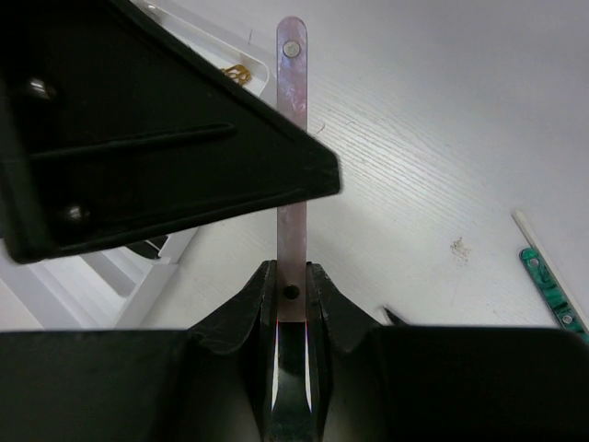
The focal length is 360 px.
[request] Estimate the distance from the camera to pixel (261,400).
[reply] 8.7 cm
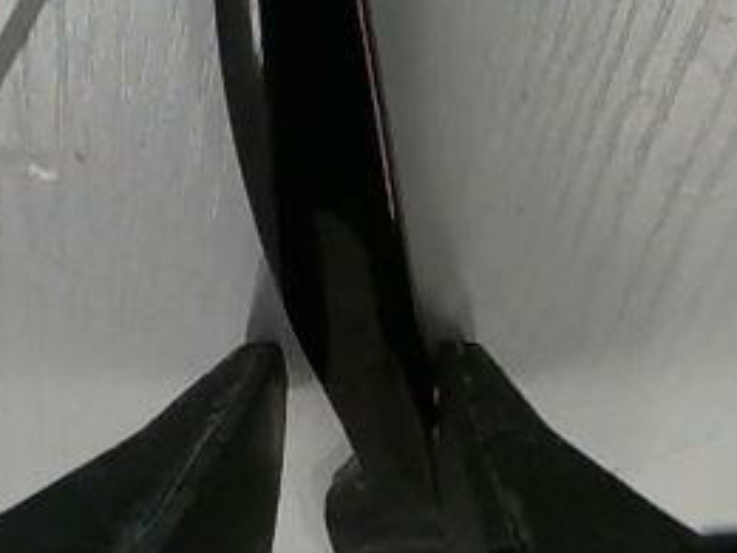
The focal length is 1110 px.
[request] Estimate the distance from the camera to pixel (695,109).
[reply] 12.0 cm
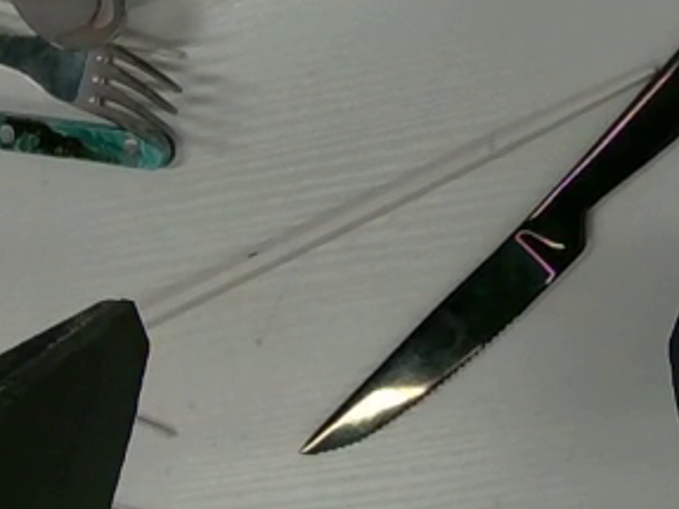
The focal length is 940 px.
[request] Estimate the distance from the camera to pixel (348,249).
[reply] 29.5 cm
